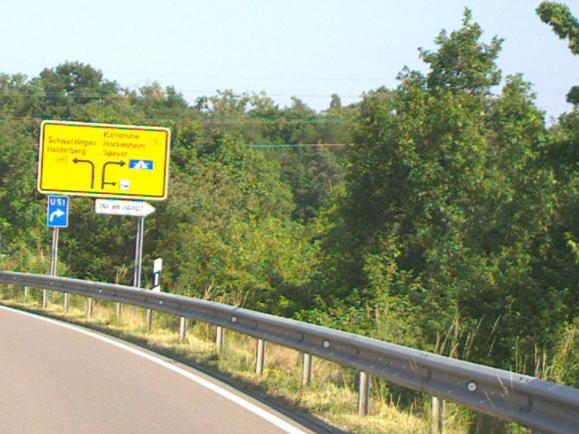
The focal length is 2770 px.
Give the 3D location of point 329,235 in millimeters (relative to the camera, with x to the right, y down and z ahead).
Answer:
(884, 416, 61572)

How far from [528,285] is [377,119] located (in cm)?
1945

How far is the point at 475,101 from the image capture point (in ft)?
157

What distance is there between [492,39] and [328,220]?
12.5m

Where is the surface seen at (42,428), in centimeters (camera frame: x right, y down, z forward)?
(-198, 169, 2214)

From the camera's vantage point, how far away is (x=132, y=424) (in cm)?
2280

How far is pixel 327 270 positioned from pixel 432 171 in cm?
802

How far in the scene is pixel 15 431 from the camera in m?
21.7

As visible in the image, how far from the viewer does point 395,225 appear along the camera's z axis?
50.1 m

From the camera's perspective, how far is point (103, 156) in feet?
224

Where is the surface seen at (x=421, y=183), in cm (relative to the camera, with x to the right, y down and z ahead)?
(230, -58, 4851)

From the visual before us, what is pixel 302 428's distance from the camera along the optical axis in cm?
2234

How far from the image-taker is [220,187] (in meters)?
74.1

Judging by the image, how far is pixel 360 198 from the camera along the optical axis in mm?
49437

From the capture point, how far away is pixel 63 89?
67.9 metres

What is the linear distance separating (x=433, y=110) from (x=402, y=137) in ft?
5.58
